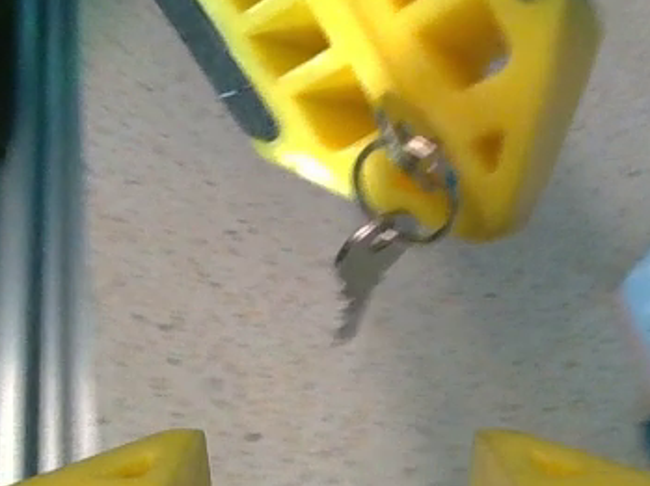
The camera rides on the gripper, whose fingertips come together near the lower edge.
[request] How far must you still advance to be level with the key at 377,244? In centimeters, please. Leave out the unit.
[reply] 2.3
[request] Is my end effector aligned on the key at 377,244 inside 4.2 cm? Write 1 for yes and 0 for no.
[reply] 1
